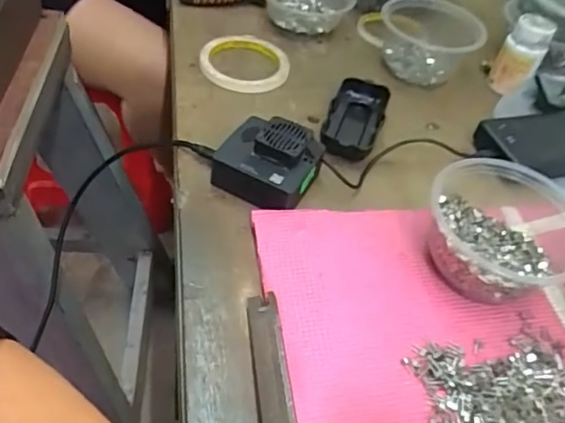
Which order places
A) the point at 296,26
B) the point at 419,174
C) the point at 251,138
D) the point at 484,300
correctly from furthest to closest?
the point at 296,26, the point at 419,174, the point at 251,138, the point at 484,300

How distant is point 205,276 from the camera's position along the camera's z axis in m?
0.411

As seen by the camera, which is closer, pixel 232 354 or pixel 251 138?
pixel 232 354

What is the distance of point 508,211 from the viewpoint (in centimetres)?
49.3

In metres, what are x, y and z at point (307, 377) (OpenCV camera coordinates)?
(0.017, 0.110, 0.366)

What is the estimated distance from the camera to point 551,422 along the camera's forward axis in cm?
35.8

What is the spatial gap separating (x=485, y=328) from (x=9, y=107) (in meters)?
0.491

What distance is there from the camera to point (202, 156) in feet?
1.587

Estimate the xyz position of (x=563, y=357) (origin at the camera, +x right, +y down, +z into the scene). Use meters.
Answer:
(0.197, 0.102, 0.396)

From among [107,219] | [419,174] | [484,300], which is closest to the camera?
[484,300]

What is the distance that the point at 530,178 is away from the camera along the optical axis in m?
0.445

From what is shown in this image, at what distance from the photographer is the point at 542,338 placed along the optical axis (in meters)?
0.405

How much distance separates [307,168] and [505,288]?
0.578 feet

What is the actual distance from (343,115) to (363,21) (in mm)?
197

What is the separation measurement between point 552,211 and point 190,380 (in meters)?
0.346

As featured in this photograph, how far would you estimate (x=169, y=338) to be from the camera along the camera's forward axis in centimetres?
111.5

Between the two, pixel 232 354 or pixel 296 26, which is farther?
pixel 296 26

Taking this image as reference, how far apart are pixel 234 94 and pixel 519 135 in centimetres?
28.5

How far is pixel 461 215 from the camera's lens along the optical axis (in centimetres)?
44.1

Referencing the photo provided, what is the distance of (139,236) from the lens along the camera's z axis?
1.004m

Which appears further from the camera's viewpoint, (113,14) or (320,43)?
(113,14)

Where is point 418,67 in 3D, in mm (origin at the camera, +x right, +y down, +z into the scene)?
(156, -167, 633)

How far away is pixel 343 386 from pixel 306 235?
12.1 centimetres
